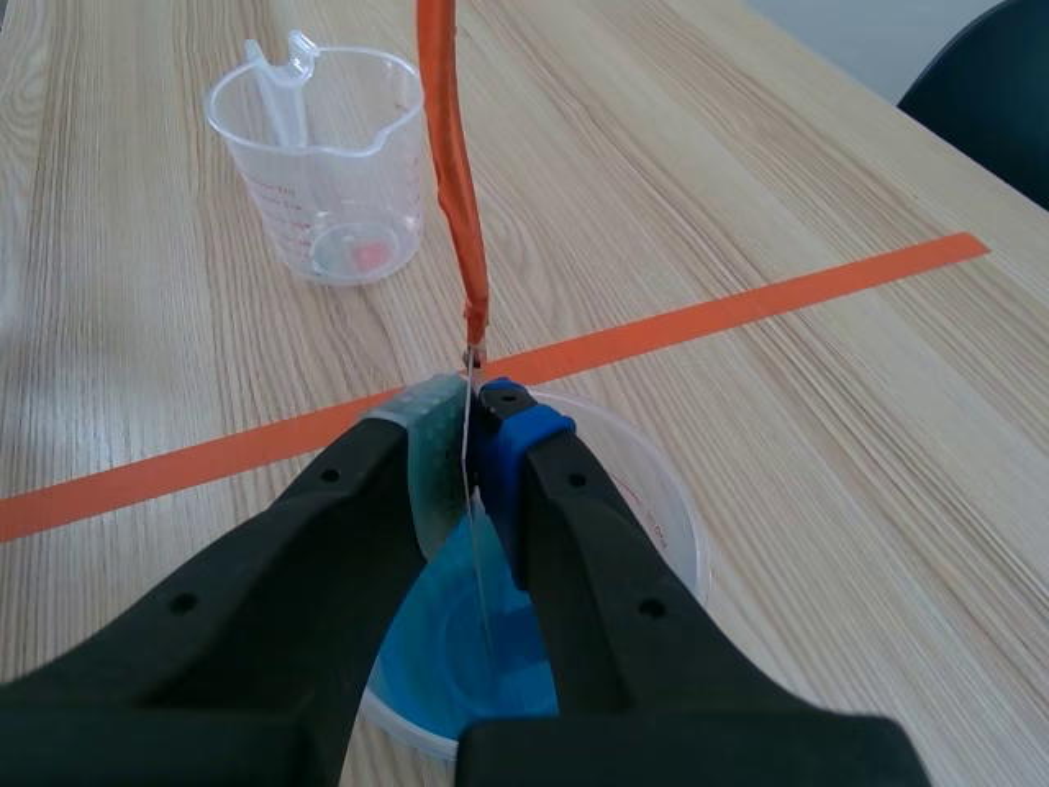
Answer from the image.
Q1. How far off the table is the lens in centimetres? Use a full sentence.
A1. The lens's height over the table is 23.0 centimeters.

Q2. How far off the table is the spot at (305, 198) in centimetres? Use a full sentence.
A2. Measured up from the table, the spot at (305, 198) is at 6.1 centimeters.

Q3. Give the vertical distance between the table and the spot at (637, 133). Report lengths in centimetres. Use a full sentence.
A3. Measured up from the table, the spot at (637, 133) is at 0.0 centimeters.

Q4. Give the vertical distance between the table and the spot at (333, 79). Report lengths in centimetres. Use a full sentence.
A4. Measured up from the table, the spot at (333, 79) is at 7.4 centimeters.

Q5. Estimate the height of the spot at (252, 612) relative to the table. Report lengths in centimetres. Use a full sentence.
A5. Relative to the table, the height of the spot at (252, 612) is 16.2 centimeters.

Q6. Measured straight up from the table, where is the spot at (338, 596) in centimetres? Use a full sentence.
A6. The spot at (338, 596) is 14.5 centimeters above the table.

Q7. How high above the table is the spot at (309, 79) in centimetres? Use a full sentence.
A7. The spot at (309, 79) is 7.3 centimeters above the table.

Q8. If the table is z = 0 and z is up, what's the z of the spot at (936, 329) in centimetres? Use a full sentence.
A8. The spot at (936, 329) is 0.0 centimeters above the table.

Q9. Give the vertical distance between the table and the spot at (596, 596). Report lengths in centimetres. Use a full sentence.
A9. Measured up from the table, the spot at (596, 596) is at 16.3 centimeters.

